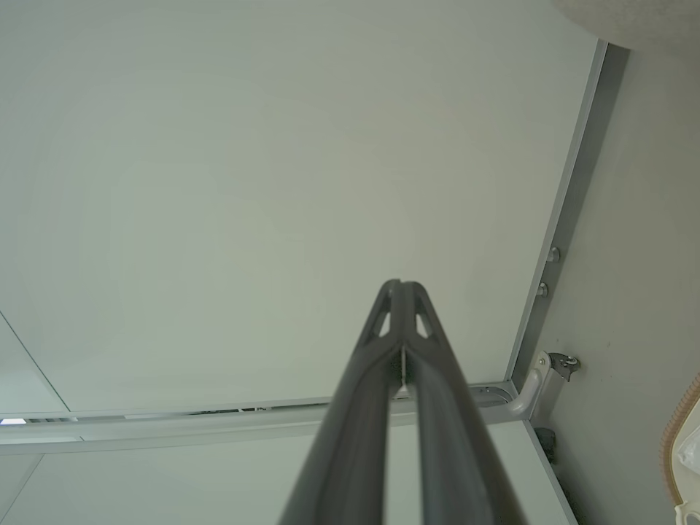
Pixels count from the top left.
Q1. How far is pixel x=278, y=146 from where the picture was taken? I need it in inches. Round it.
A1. 29 inches

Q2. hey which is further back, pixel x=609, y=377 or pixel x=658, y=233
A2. pixel x=609, y=377

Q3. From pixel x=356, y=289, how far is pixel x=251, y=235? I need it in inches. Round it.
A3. 11 inches

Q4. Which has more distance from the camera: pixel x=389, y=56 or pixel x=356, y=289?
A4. pixel x=356, y=289

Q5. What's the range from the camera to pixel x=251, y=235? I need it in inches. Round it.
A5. 32 inches

